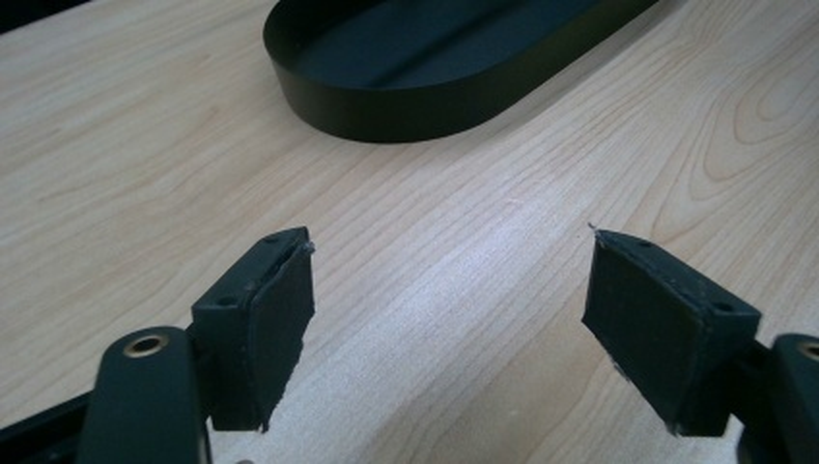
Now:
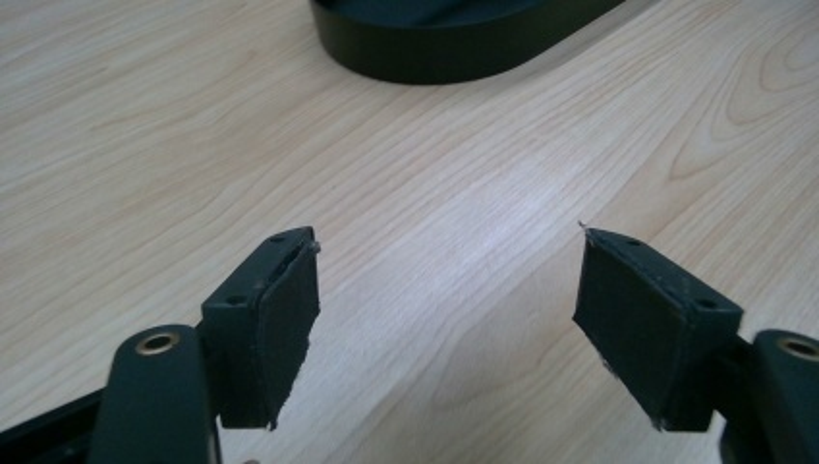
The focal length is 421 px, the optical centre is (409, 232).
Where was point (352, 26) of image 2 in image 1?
[314, 86]
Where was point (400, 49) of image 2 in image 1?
[365, 109]
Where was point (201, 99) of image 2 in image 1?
[159, 164]
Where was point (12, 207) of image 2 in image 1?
out of view
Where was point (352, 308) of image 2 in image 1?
[316, 409]
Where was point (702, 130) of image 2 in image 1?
[680, 188]
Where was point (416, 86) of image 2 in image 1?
[384, 144]
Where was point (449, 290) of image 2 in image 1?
[421, 385]
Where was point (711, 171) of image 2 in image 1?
[693, 234]
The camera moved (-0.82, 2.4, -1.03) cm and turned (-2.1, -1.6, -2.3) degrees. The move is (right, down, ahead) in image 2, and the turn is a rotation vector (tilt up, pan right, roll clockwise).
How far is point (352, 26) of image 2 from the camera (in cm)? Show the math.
In image 1: (314, 86)
Lens distortion: small
With the camera's turn undone = (314, 86) rotated by (2.1, 1.6, 2.3) degrees = (331, 66)
Parallax in y = 66 - 26 = 40 px
Pixels from centre = 66 - 232 = -166 px
Depth = (focal length * move down - pixels from centre * move ahead) / parallax = (421 * 2.4 - (-166) * (-1.03)) / 40 = (1010.4 - 170.98) / 40 = 839.42 / 40 = 21.0 cm
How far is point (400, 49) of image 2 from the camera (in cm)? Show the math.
In image 1: (365, 109)
Lens distortion: small
With the camera's turn undone = (365, 109) rotated by (2.1, 1.6, 2.3) degrees = (382, 91)
Parallax in y = 91 - 49 = 42 px
Pixels from centre = 91 - 232 = -141 px
Depth = (focal length * move down - pixels from centre * move ahead) / parallax = (421 * 2.4 - (-141) * (-1.03)) / 42 = (1010.4 - 145.23) / 42 = 865.17 / 42 = 20.6 cm
